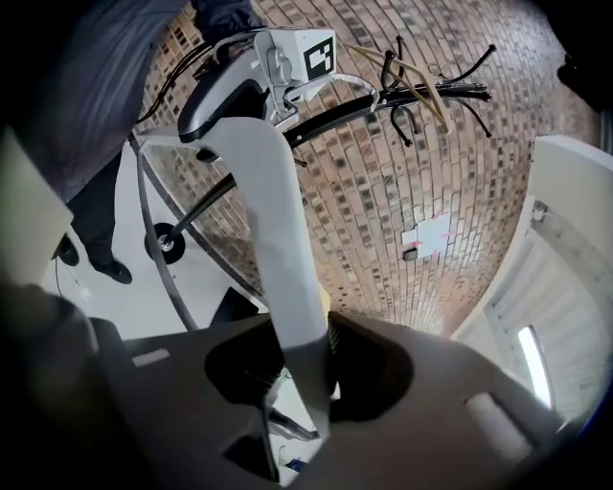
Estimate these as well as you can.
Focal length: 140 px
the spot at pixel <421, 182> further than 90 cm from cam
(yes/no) no
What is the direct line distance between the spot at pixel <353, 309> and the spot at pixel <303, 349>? It's about 147.3 cm.
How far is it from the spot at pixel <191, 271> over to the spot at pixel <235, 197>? Straight line: 68.1 cm.
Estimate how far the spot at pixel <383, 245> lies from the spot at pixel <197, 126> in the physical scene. approx 92.1 cm
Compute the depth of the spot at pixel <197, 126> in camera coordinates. Depth: 6.8 cm.
